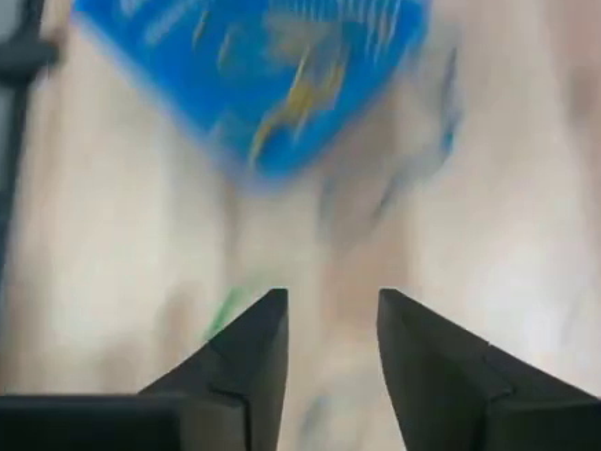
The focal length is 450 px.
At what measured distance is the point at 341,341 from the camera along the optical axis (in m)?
0.227

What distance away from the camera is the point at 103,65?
0.292 m

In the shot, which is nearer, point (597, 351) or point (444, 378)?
point (444, 378)

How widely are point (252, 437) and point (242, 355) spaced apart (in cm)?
1.3

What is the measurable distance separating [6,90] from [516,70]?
0.333 metres

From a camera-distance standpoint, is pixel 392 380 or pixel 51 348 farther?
pixel 51 348

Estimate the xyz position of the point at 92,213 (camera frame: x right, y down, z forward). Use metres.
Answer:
(-0.127, -0.007, 0.269)

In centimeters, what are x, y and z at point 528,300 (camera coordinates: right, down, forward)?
(10.9, 3.6, 21.5)

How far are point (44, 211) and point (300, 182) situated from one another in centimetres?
16.4

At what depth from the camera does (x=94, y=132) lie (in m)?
0.282

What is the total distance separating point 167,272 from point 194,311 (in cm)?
2.8

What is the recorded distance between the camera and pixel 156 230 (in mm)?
259

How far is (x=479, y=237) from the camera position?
0.226 m

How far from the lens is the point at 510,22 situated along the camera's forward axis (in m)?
0.248

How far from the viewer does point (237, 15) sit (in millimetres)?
278

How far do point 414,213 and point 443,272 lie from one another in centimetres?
3.4

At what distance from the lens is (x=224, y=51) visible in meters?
0.272

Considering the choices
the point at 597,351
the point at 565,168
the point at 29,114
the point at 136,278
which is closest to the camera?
the point at 597,351

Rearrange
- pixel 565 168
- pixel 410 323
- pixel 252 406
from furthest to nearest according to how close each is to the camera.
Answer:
pixel 565 168 → pixel 410 323 → pixel 252 406

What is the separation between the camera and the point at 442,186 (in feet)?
0.770

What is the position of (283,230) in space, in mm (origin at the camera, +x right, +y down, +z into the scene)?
(-9, 3, 245)

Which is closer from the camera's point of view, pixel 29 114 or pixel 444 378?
pixel 444 378

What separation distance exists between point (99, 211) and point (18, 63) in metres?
0.132
